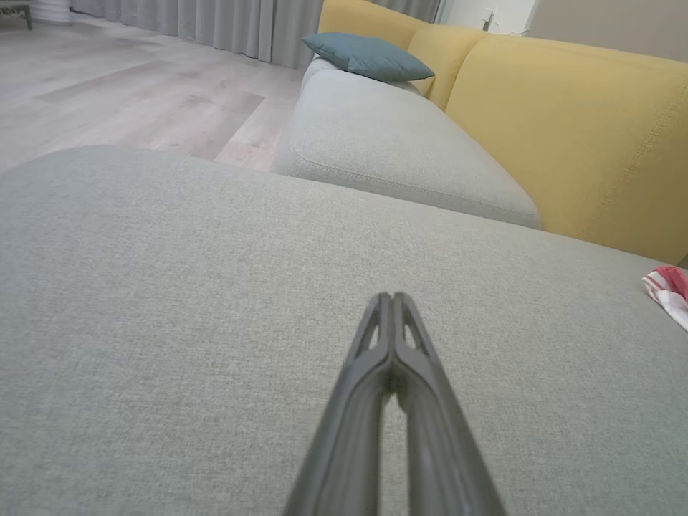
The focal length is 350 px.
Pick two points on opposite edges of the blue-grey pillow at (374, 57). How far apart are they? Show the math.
Actual span ≈ 66.1 cm
Edge pixels: (303, 37), (434, 75)
Span in pixels = √((434 - 303)² + (75 - 37)²) = 136 px
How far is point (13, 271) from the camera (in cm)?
20.8
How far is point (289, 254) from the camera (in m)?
0.29
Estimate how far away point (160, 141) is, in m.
1.25
